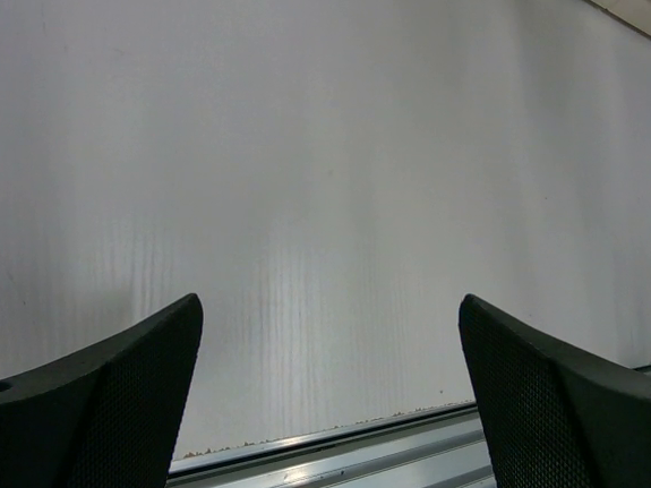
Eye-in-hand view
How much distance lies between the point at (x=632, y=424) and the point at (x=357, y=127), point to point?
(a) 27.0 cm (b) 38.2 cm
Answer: (a)
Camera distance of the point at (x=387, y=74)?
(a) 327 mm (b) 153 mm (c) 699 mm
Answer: (a)
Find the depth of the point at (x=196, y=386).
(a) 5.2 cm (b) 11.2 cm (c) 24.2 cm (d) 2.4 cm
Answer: (c)
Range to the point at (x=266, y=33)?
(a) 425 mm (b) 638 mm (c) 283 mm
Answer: (c)
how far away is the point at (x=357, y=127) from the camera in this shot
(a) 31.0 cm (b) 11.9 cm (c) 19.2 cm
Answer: (a)
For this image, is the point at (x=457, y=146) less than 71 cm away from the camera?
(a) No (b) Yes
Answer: (b)
